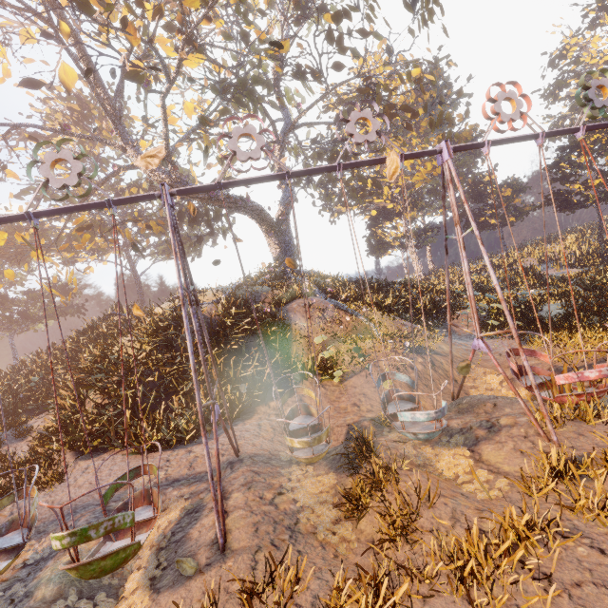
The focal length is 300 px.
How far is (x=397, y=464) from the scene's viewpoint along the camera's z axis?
5.94 meters

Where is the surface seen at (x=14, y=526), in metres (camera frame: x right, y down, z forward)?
(-5.82, 4.48, 6.11)

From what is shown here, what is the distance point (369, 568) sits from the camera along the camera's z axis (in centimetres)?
432

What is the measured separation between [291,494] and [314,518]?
81cm

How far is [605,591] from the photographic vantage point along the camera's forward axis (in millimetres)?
3113

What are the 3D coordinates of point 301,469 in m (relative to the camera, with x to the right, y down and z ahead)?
(-0.06, 3.90, 7.15)

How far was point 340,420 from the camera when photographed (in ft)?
30.0

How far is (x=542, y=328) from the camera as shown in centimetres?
1416

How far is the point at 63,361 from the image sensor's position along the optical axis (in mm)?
17922

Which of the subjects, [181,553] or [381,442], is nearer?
[181,553]

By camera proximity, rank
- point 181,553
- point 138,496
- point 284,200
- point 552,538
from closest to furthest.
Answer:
point 552,538 < point 181,553 < point 138,496 < point 284,200

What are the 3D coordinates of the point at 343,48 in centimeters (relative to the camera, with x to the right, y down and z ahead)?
(213, -1379, 1644)

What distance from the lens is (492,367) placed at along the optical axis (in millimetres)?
11242

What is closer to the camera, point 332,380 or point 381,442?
point 381,442

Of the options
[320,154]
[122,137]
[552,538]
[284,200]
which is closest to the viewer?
[552,538]

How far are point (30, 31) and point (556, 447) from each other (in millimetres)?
22878

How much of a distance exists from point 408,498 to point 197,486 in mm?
4778

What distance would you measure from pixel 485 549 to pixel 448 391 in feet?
23.4

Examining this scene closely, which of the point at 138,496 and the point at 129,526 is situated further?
the point at 138,496

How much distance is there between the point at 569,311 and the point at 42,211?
20.5 metres

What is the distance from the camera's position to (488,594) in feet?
10.2

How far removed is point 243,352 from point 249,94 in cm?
1455

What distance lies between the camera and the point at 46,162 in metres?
5.67
